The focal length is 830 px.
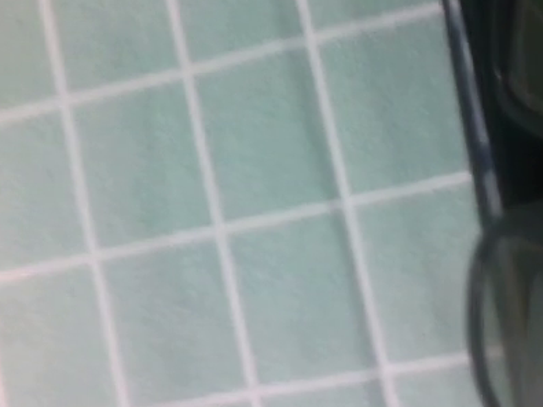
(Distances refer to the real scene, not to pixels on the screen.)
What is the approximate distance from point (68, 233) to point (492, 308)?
127mm

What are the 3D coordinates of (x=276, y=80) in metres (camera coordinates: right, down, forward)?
(0.002, -0.036, 0.242)

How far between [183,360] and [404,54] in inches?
4.32

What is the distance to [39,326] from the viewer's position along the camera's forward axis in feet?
0.842

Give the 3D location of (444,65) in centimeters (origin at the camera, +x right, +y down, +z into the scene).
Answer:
(4.8, -3.9, 23.2)

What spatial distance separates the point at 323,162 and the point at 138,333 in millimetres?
75

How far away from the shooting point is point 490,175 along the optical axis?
229 millimetres

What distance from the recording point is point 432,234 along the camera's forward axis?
23.2 centimetres

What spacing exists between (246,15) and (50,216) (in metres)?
0.085

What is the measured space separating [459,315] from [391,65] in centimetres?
7.2

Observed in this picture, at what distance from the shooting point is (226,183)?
245 millimetres

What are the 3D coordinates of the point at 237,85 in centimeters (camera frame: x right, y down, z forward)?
(-1.0, -3.5, 24.4)

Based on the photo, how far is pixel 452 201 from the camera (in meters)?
0.231

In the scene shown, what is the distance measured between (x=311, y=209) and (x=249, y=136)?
2.8cm

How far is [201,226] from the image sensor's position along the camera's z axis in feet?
0.808

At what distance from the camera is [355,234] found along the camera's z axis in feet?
0.776

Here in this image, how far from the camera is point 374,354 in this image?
0.772 feet

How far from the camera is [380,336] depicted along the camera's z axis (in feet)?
0.771
